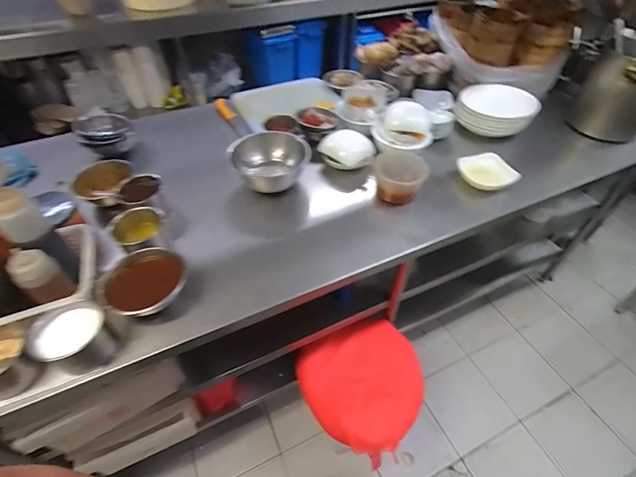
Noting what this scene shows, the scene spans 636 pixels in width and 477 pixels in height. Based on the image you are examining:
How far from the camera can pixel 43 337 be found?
2.105 ft

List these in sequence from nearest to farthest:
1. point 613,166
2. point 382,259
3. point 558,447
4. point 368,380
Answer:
1. point 382,259
2. point 368,380
3. point 613,166
4. point 558,447

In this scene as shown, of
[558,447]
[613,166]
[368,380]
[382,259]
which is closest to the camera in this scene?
[382,259]

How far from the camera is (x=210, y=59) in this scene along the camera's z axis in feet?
8.049

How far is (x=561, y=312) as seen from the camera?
158.3cm

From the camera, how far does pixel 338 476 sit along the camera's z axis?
4.090 feet

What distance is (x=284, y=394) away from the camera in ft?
4.661

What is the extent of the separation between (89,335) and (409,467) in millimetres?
1195

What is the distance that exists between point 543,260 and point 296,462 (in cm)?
143.4

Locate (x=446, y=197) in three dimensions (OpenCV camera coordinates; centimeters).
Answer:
(38.8, -12.3, 103.6)

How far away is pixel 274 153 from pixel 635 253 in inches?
80.64

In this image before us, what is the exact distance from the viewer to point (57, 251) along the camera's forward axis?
2.738ft

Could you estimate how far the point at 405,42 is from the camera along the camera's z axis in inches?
58.67

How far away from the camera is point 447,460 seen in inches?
50.17

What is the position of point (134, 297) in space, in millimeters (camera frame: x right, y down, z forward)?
(-360, 116, 676)

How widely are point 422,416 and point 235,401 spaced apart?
74.1 centimetres

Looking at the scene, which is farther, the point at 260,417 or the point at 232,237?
the point at 260,417

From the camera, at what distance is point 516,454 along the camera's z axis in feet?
4.267

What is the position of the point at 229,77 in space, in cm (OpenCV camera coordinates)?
(-68.0, -123.2, 263.5)

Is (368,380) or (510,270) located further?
(510,270)

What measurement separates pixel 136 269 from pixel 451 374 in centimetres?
133.6

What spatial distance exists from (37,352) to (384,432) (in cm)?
84.1

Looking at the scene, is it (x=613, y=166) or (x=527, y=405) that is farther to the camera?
(x=527, y=405)
